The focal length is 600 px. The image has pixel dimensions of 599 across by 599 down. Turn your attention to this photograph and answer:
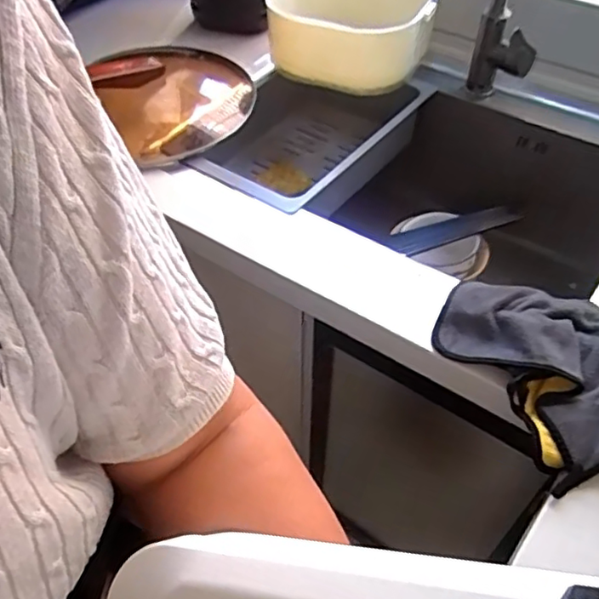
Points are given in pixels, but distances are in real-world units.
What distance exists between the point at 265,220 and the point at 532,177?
1.515 ft

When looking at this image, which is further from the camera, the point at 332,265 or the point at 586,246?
the point at 586,246

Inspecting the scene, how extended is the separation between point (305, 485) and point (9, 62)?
0.209 m

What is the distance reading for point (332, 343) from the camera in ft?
2.533

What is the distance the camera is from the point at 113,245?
217 millimetres

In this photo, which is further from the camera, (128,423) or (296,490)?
(296,490)

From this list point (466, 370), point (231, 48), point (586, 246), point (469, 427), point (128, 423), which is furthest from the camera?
point (231, 48)

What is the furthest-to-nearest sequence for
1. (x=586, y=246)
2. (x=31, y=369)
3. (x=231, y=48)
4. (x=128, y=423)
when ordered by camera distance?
(x=231, y=48), (x=586, y=246), (x=128, y=423), (x=31, y=369)

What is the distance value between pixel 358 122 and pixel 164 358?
0.904m

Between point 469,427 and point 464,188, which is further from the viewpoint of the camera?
point 464,188

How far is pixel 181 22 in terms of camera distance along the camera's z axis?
45.10 inches

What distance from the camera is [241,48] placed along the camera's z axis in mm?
1087

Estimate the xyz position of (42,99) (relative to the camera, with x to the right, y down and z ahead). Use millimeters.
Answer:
(-83, -64, 198)

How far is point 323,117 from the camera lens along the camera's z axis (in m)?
1.096

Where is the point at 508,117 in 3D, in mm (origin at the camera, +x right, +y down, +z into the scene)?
(318, -273, 964)

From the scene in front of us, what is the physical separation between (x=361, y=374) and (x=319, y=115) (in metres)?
0.534

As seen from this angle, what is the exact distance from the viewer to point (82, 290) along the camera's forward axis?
209mm

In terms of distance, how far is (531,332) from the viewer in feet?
2.040

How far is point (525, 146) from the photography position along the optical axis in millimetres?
964

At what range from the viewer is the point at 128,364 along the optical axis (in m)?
0.231

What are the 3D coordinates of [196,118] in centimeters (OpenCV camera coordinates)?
(-17.4, -29.8, 103.5)

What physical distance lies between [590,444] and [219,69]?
2.655ft

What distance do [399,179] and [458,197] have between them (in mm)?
113
